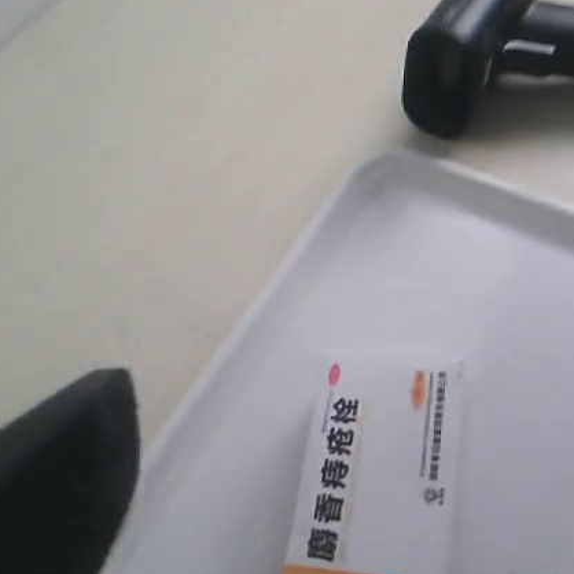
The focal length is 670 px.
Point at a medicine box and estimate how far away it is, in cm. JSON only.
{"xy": [379, 479], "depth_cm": 23.7}
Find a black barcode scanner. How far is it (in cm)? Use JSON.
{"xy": [496, 32], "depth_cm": 33.1}
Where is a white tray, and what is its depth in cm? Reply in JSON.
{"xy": [551, 315], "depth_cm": 31.2}
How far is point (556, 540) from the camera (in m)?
0.262
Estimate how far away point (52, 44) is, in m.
0.459
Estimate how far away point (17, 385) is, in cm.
32.8
